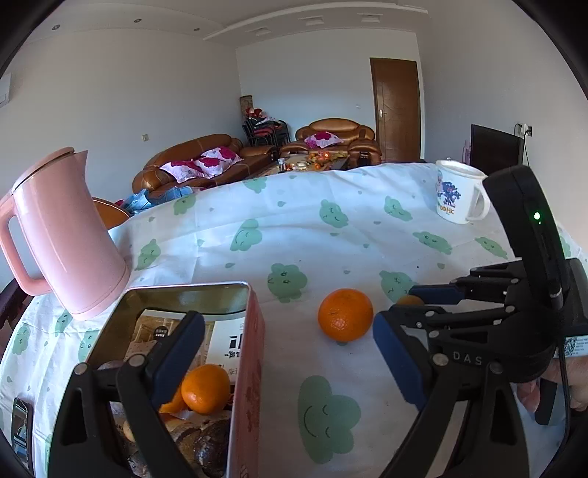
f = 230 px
### What is the depth value of the large orange at (344, 314)? In centimetres, please.
16.6

### What's the distance from my viewpoint to pixel (257, 355)? In centimetres, please.
15.7

### Determine the distance from pixel (174, 303) to pixel (133, 285). In centimetres, please.
12.8

### I need to know if pixel (211, 232) is closer than 20 centimeters to the camera. Return a boolean.
false

### For this image, determine the depth of pixel (293, 230). In centimetres, please.
33.0

### Give me the range from the camera to pixel (133, 285). In centimetres, please.
27.3

